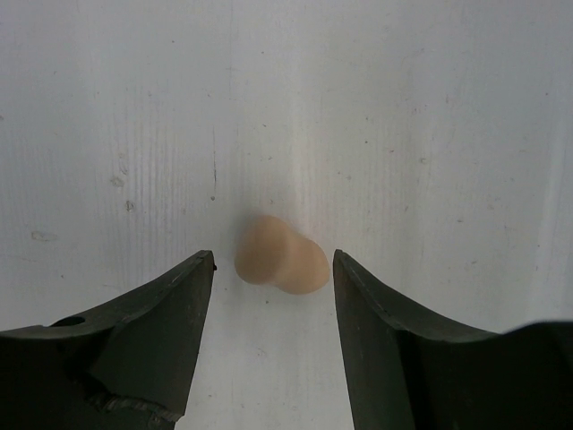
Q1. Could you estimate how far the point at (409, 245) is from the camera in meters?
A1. about 0.226 meters

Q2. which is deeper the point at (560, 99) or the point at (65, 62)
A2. the point at (560, 99)

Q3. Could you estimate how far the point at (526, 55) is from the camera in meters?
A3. about 0.217 meters

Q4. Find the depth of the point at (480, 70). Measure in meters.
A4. about 0.215 meters

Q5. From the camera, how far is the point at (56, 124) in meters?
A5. about 0.193 meters

